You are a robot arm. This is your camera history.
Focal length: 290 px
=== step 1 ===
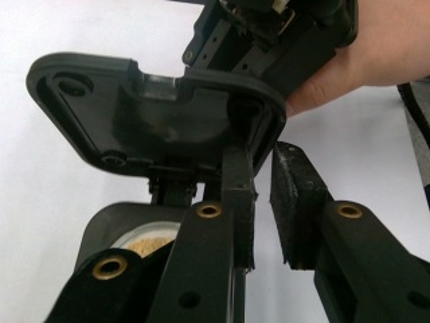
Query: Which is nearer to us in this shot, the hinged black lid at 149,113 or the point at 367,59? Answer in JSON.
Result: {"value": "hinged black lid at 149,113"}
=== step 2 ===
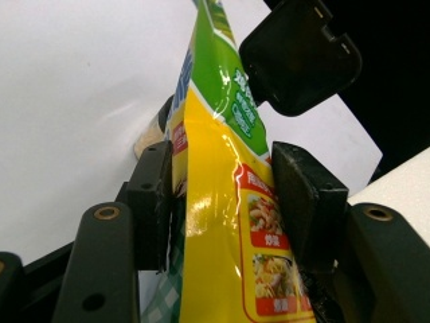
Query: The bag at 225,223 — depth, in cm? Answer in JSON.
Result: {"value_cm": 8.0}
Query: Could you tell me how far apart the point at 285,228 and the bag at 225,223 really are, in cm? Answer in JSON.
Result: {"value_cm": 2.3}
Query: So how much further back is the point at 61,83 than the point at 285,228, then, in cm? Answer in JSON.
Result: {"value_cm": 15.6}
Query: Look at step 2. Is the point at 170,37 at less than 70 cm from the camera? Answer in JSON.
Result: {"value": true}
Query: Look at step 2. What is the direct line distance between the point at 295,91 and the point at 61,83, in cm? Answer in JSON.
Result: {"value_cm": 19.9}
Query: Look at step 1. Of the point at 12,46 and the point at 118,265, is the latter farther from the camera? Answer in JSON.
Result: {"value": false}
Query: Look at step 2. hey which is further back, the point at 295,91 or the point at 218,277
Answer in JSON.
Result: {"value": "point at 295,91"}
